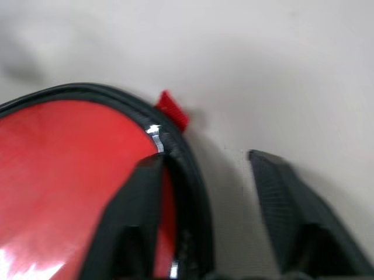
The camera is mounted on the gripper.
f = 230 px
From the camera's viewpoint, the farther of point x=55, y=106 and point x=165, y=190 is point x=55, y=106.
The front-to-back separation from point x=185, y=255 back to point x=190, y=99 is 2.1 in.
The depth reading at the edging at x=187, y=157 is 4.0 in.
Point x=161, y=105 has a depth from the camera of 4.8 in.
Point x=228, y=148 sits 4.7 in from the camera.
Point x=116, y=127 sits 4.6 in from the camera.
